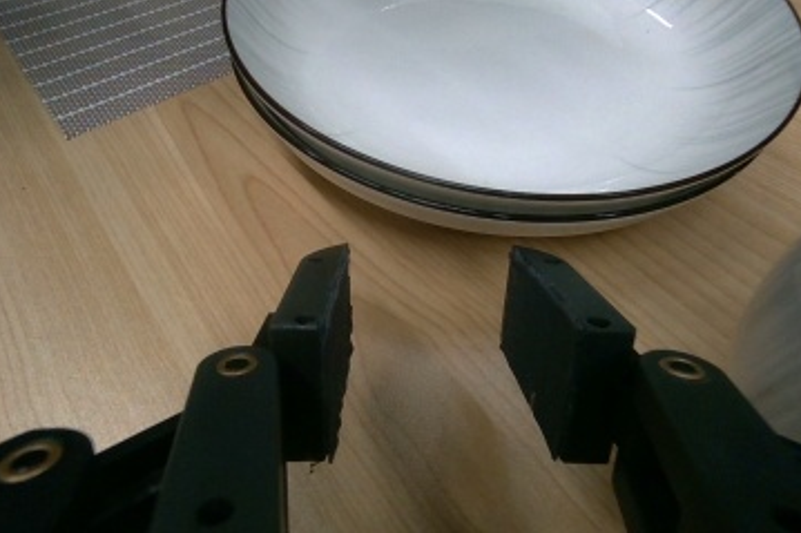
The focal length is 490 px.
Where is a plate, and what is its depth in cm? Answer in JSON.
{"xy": [512, 88], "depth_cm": 17.9}
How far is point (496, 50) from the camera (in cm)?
19.1
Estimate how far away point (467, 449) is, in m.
0.12
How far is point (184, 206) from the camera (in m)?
0.16
